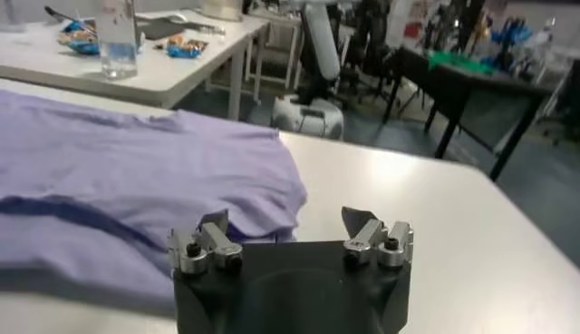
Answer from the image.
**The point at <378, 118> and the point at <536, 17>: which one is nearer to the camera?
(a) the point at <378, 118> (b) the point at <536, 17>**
(a)

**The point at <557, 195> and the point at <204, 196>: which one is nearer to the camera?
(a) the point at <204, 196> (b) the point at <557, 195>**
(a)

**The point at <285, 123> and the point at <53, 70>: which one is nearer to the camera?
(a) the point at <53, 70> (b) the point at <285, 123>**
(a)

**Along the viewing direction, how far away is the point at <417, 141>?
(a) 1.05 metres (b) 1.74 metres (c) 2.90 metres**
(c)

